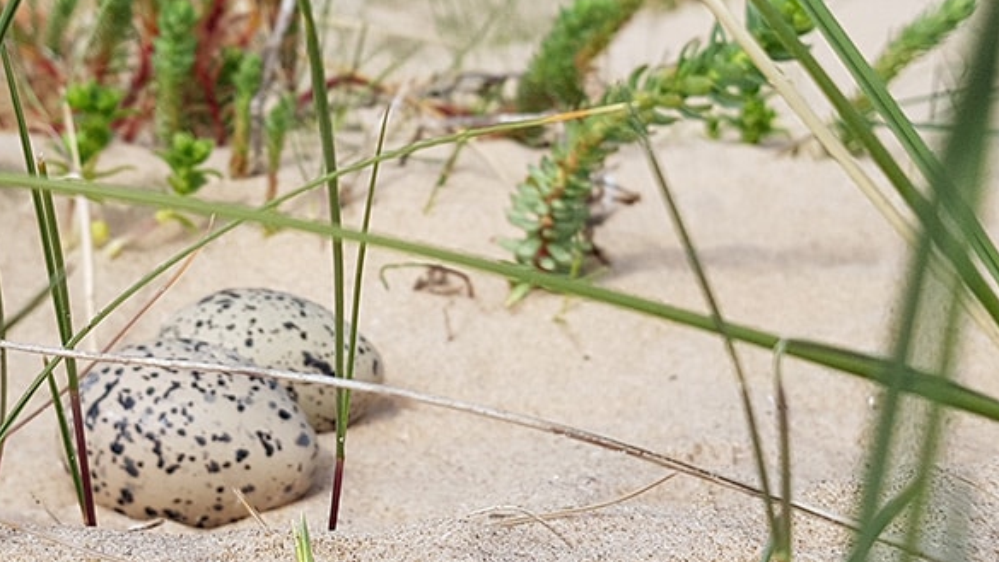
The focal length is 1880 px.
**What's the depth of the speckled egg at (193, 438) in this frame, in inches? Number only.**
16.5

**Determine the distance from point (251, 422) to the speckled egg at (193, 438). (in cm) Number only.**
1.4

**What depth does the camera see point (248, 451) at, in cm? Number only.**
41.7

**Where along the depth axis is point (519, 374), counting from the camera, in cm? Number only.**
50.9

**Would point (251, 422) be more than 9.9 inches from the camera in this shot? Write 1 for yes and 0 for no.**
1

